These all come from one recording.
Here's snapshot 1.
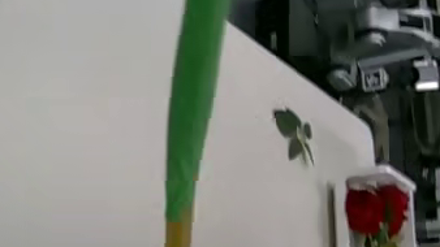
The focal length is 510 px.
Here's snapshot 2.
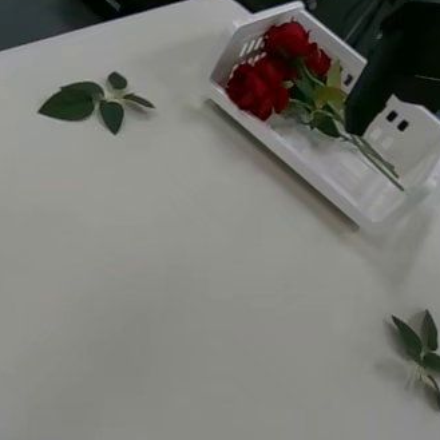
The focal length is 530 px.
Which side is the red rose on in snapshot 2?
right
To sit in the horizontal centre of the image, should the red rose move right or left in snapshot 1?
left
